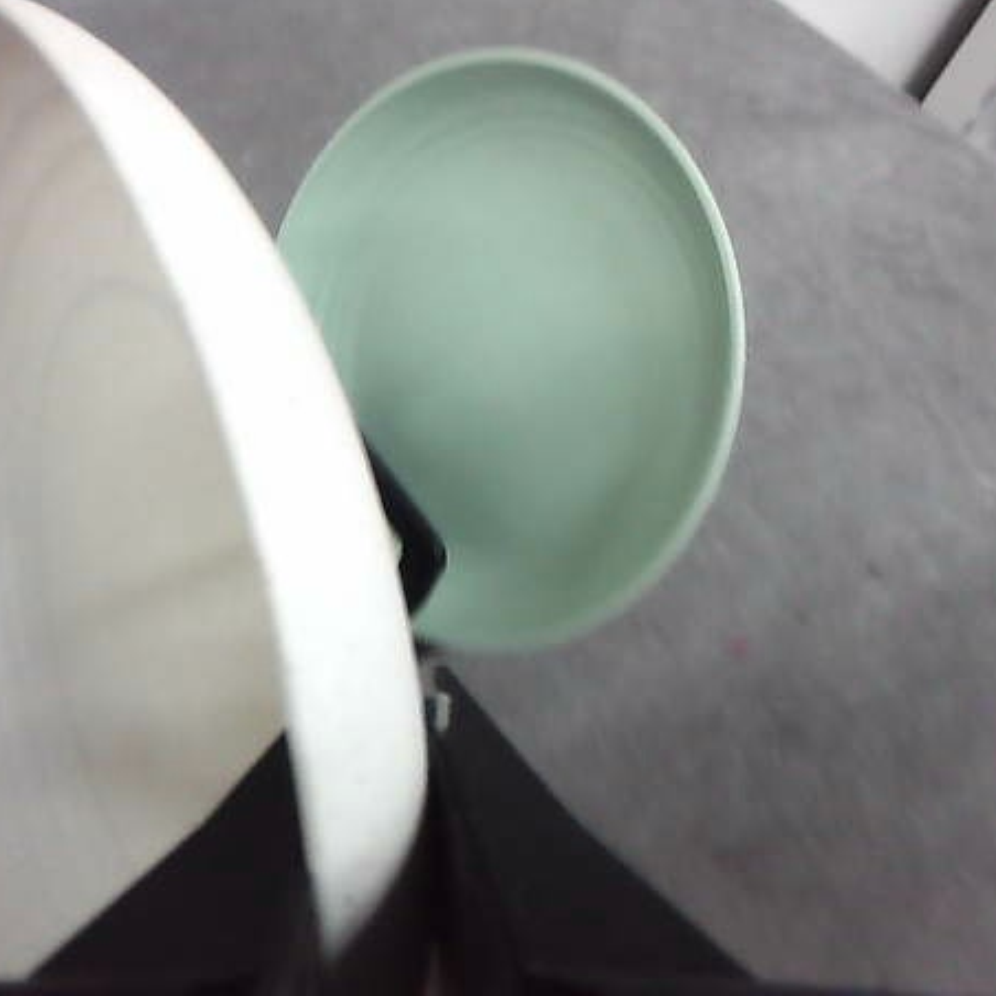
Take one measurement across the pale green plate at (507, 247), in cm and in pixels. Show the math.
Physical size ≈ 19.3 cm
Edge pixels: (439, 60), (631, 597)
Size in the image = √((631 - 439)² + (597 - 60)²) = 570 px
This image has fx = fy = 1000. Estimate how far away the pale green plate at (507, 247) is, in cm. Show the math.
Distance = focal length · physical size / size in the image = 1000 · 19.3 / 570 = 33.9 cm
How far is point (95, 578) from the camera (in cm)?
20.4
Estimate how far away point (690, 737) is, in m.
0.389
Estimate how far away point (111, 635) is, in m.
0.204
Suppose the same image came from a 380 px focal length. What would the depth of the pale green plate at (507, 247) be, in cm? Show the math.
Distance = focal length · physical size / size in the image = 380 · 19.3 / 570 = 12.9 cm
